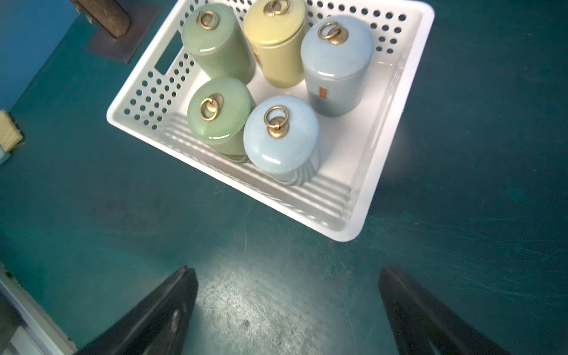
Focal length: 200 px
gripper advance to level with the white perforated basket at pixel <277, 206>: 92 mm
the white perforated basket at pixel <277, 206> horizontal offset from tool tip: left 7 mm
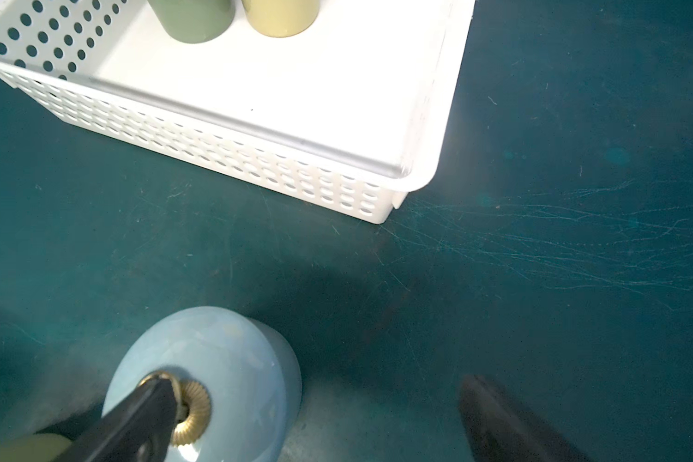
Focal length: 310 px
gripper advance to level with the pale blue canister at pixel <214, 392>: 26 mm
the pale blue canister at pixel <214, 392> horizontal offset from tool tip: left 41 mm
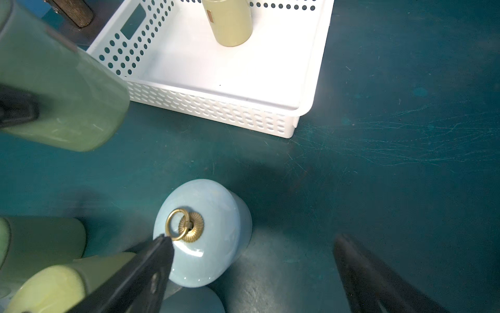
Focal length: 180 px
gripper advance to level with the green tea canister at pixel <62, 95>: 64 mm
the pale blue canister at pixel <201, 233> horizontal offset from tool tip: left 42 mm
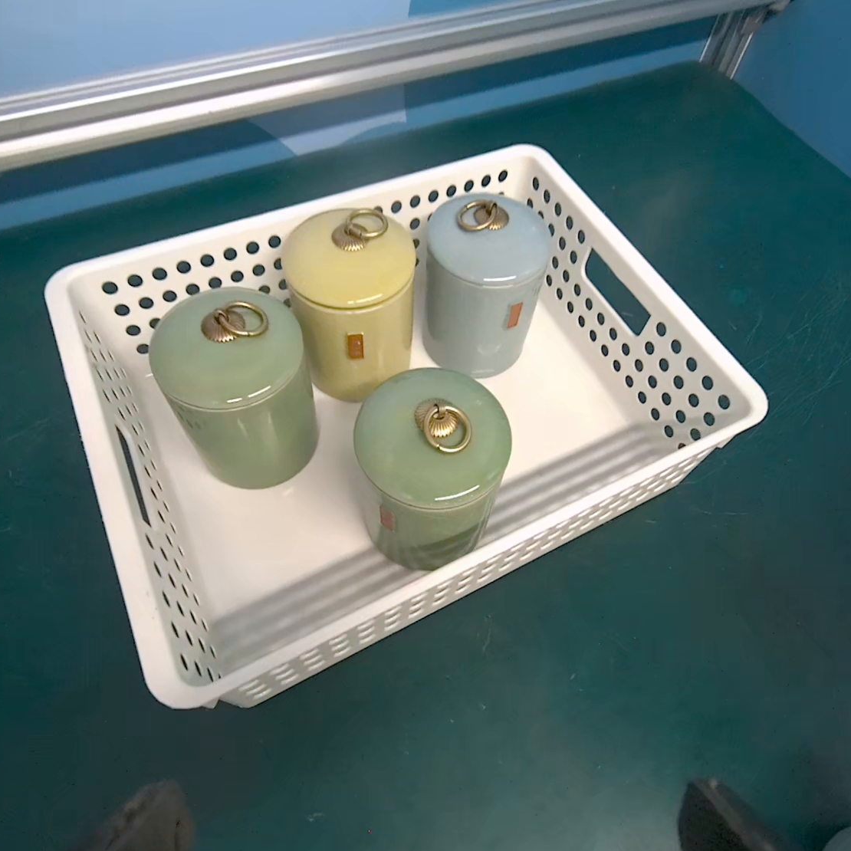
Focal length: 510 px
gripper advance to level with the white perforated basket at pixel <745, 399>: 219 mm
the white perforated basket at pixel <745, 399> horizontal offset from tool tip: right 174 mm
